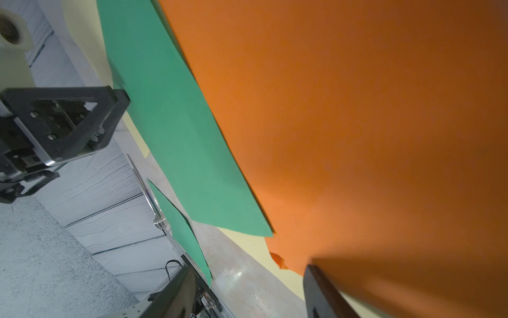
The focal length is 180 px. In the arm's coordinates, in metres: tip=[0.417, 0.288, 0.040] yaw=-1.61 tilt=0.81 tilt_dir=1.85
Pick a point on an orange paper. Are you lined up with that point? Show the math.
Orange paper: pixel (357, 110)
Spot straight below the gripper: (276, 241)
Gap right in the image ≈ 0.017 m
Gap up in the image ≈ 0.081 m
Image right, in the arm's axes = (cos(yaw), sin(yaw)) = (cos(-1.61), sin(-1.61)) = (-0.039, -0.999)
Image up, in the arm's axes = (-sin(yaw), cos(yaw)) = (0.999, -0.039)
Move = gap right × image right + gap up × image up = 0.017 × (-0.039, -0.999) + 0.081 × (0.999, -0.039) = (0.080, -0.020) m
Target = tip + move = (0.417, 0.288) + (0.080, -0.020) = (0.497, 0.268) m
Length of the move = √(0.080² + (-0.020)²) = 0.082 m
Lined up (within 0.02 m)? 0.082 ≥ 0.02, so no
